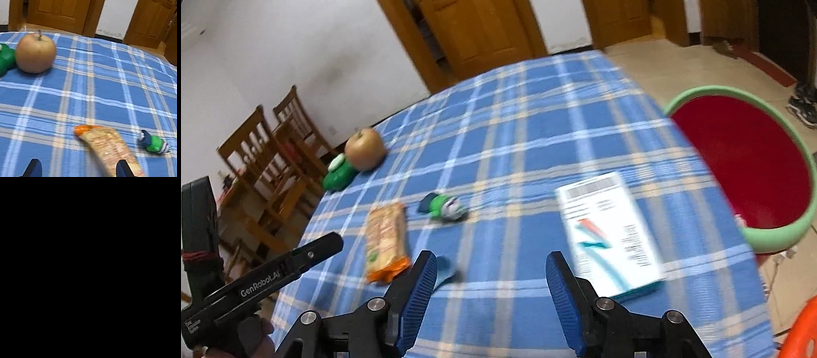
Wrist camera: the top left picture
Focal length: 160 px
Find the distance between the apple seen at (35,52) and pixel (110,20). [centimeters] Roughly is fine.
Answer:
171
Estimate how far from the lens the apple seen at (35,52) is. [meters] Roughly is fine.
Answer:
0.23
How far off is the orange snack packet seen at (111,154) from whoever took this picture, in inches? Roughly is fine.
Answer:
6
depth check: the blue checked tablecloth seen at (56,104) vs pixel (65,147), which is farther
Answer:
blue checked tablecloth seen at (56,104)
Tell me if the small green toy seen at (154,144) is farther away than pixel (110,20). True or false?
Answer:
false
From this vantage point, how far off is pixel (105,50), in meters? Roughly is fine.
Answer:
0.40
